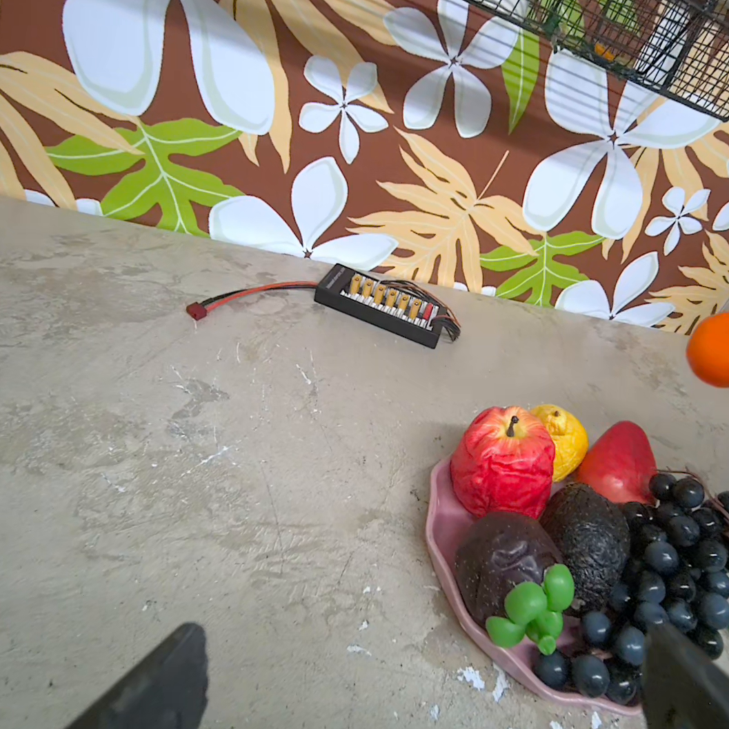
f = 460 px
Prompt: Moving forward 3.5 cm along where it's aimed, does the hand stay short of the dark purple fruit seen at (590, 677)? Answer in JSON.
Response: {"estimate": true}

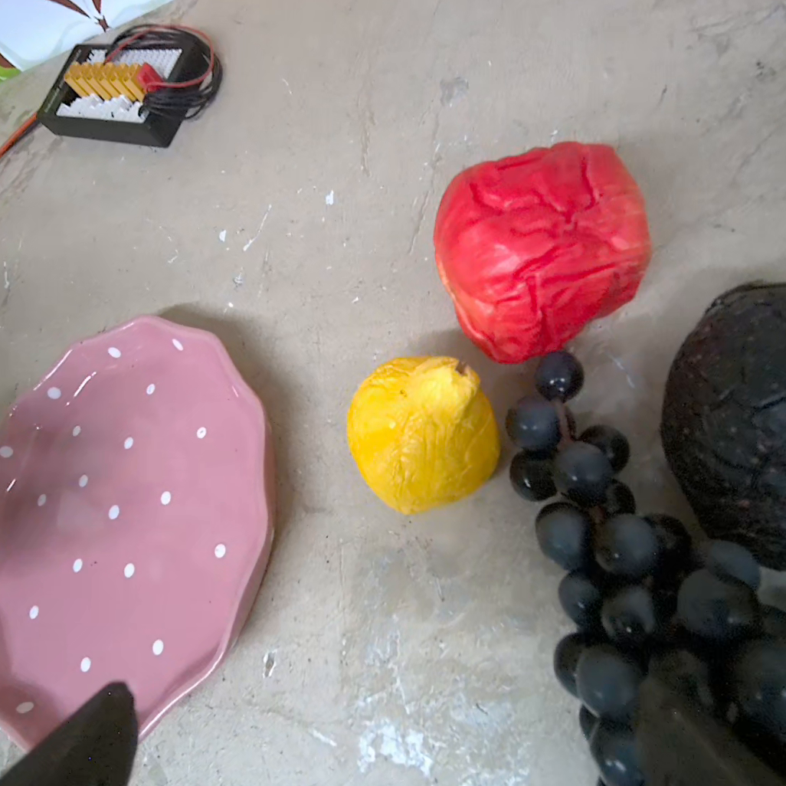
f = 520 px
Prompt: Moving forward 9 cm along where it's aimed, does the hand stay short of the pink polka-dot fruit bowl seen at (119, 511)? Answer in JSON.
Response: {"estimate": true}

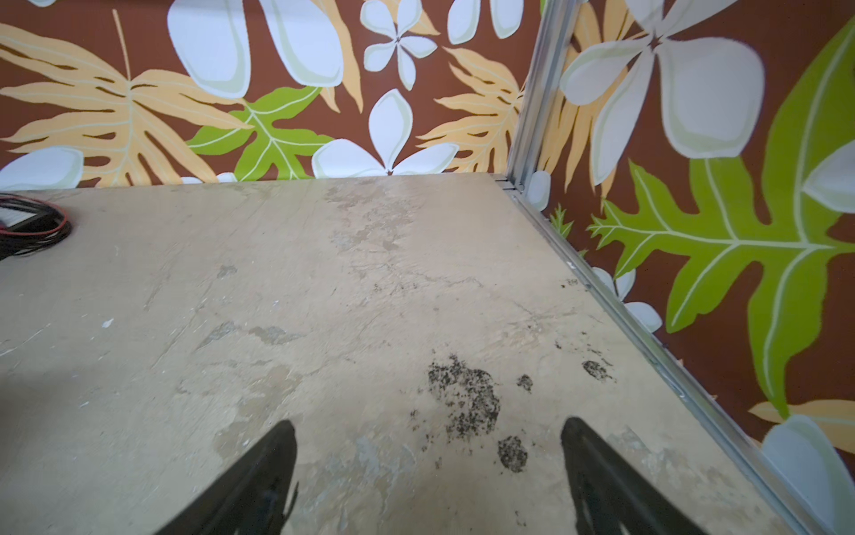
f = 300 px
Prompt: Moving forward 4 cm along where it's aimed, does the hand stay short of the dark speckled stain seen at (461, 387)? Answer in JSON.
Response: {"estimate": true}

